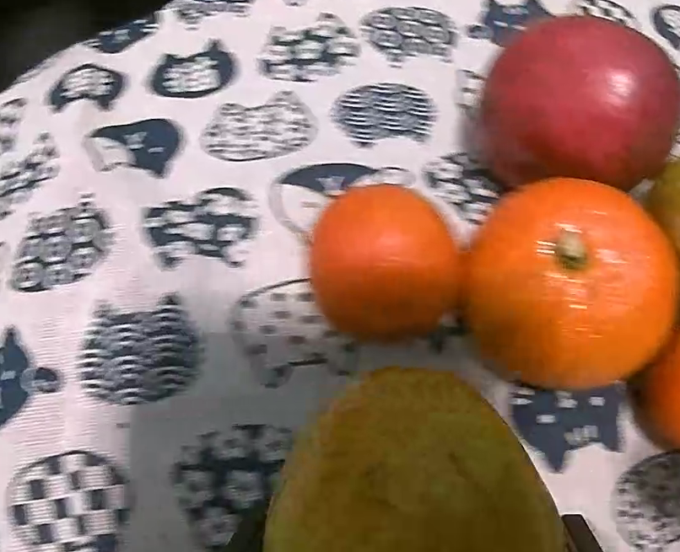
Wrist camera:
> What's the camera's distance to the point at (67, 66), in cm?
Around 21.2 cm.
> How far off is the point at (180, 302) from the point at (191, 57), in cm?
I'd say 12.4 cm.
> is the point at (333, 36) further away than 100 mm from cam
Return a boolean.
true
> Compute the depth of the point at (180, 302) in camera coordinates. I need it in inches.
The depth is 6.4 in.
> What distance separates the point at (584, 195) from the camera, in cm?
About 12.8 cm from the camera.
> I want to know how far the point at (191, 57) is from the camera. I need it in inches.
Roughly 8.6 in from the viewpoint.
